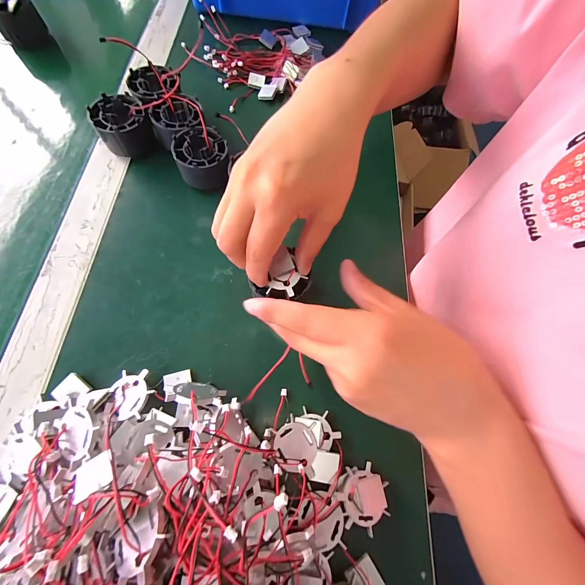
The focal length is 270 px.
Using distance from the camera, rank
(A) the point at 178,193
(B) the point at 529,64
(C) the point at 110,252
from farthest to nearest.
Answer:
1. (A) the point at 178,193
2. (C) the point at 110,252
3. (B) the point at 529,64

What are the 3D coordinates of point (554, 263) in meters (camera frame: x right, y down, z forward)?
(0.151, -0.016, 0.156)

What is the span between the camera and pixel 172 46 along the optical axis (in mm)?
360

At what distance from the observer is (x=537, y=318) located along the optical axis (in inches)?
6.26

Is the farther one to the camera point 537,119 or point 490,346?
point 537,119

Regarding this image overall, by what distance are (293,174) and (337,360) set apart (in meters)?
0.102

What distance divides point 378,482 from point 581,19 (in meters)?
0.327

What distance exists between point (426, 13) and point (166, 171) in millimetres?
270

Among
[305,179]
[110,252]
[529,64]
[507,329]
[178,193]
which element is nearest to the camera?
[305,179]

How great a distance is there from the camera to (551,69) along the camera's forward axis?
18.8cm

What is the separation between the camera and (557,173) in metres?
0.153

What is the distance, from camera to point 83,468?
159 millimetres

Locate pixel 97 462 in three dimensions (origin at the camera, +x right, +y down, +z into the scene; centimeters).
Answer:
(-11.5, 10.0, 16.0)

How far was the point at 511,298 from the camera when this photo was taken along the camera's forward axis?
173 millimetres

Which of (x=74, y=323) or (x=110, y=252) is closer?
(x=74, y=323)

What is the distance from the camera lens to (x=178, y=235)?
27.0cm

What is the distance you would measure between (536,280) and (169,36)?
0.510 metres

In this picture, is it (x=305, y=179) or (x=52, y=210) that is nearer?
(x=305, y=179)

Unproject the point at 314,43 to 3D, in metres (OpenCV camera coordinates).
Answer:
(0.030, -0.341, 0.373)

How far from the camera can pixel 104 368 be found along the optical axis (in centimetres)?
21.9

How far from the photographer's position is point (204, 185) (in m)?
0.284

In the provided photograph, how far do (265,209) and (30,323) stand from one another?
0.753ft

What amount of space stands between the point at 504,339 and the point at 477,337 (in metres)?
0.016
